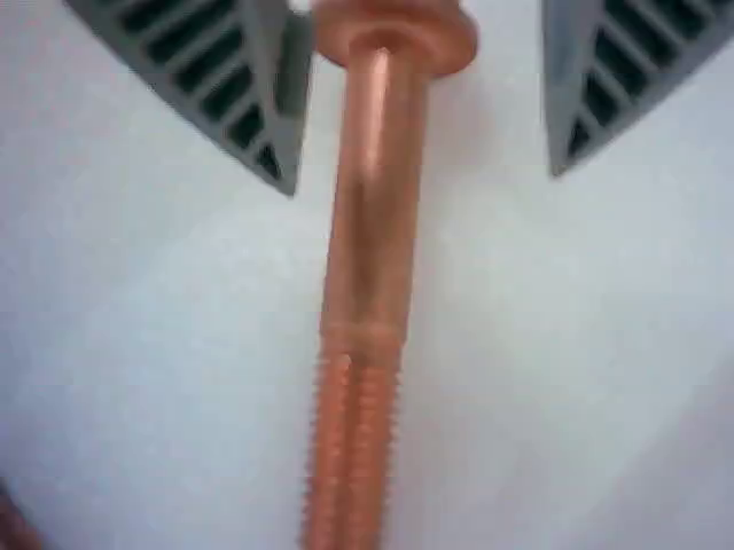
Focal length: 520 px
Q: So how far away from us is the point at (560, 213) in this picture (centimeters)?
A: 13.5 centimeters or so.
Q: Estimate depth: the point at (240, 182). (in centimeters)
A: The camera is 13.1 centimeters from the point at (240, 182).
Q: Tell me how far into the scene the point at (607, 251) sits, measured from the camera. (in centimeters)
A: I'd estimate 14.0 centimeters.
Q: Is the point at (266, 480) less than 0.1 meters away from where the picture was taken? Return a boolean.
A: false
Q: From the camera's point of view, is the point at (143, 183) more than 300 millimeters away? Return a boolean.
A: false
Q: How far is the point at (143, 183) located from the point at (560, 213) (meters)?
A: That's roughly 0.106 meters.
